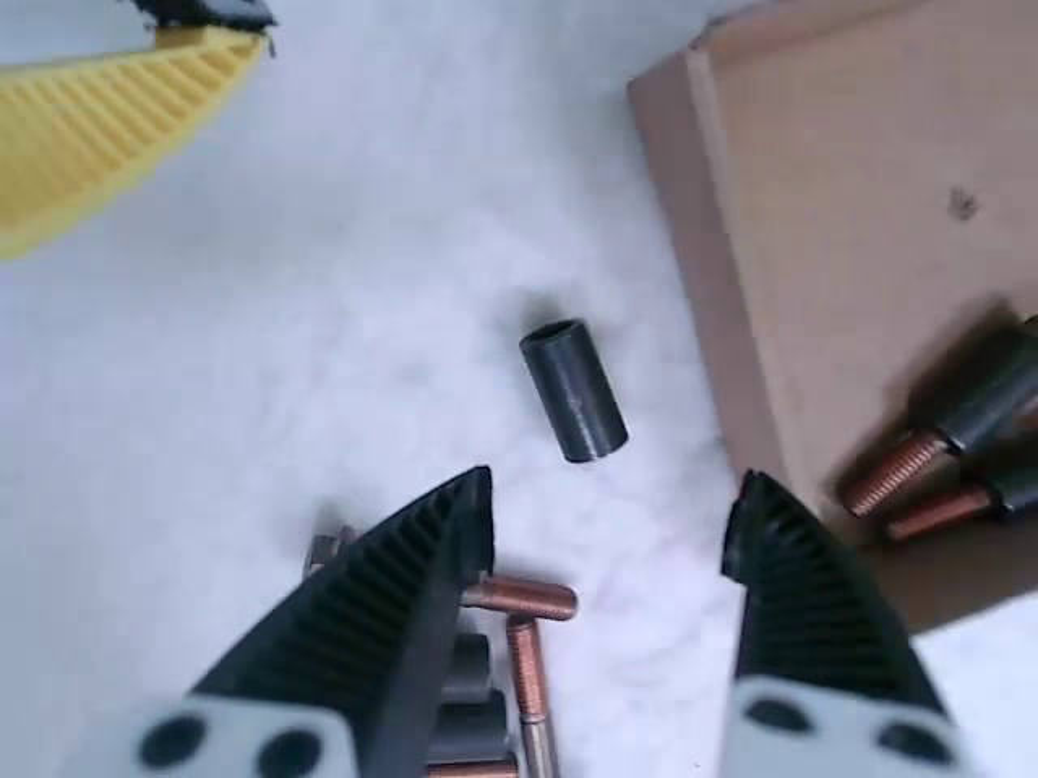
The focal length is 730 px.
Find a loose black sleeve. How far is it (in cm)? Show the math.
Position in the image: (573, 391)
Edges: (549, 325), (600, 458)
Size in the image = sqrt((600 - 549)**2 + (458 - 325)**2) = 142 px
Real size ~ 3.6 cm
Depth = focal length * real size / size in the image = 730 * 3.6 / 142 = 18.5 cm
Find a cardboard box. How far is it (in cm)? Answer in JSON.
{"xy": [844, 227], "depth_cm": 19.8}
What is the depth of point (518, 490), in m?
0.197
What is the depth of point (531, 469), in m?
0.197
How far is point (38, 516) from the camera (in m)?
0.174
